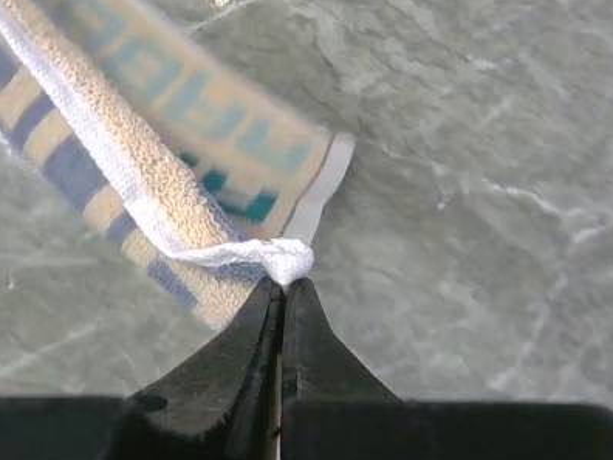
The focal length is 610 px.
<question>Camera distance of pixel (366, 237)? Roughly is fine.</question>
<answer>approx. 37 centimetres</answer>
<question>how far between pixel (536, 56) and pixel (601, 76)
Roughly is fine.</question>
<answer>approx. 4 centimetres</answer>
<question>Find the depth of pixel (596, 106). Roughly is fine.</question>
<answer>approx. 36 centimetres</answer>
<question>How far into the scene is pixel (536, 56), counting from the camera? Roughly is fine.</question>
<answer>approx. 35 centimetres</answer>
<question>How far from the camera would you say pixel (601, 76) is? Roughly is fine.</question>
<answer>approx. 36 centimetres</answer>
